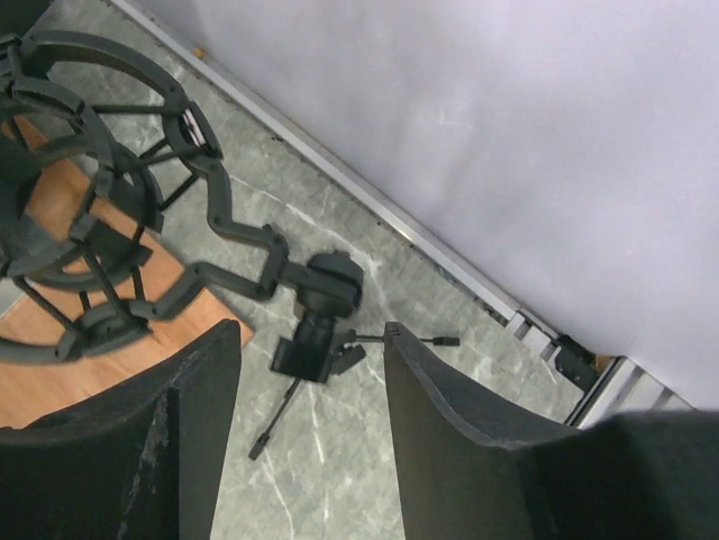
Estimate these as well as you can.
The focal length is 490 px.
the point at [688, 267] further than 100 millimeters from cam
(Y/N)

Y

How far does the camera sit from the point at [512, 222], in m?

0.380 meters

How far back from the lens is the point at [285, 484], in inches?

15.8 inches

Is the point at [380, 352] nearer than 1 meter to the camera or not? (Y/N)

Y

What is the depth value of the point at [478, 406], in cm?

8.2 centimeters

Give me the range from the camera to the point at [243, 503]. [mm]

397 millimeters

